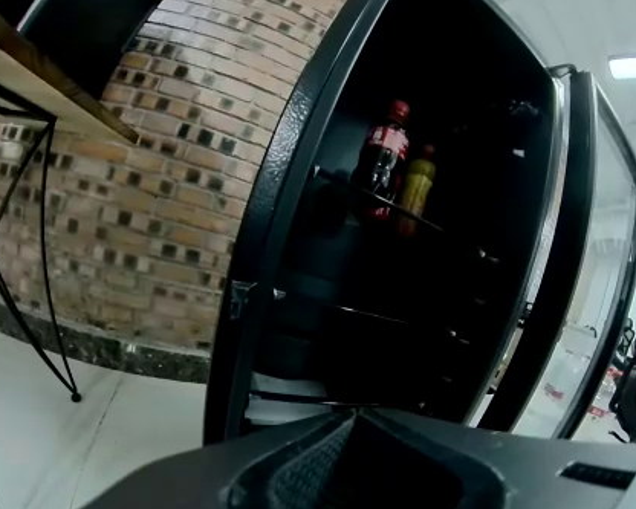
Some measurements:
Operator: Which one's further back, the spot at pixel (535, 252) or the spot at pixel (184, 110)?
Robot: The spot at pixel (184, 110)
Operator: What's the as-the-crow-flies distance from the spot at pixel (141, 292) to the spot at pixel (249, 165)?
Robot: 0.539 m
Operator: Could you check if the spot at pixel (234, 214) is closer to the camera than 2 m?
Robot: Yes
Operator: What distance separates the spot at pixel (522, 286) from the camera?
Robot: 0.262 m
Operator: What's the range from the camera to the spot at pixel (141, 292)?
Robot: 0.669 m
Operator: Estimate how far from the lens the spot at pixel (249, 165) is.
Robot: 0.747 m
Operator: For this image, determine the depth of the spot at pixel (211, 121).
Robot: 0.689 m
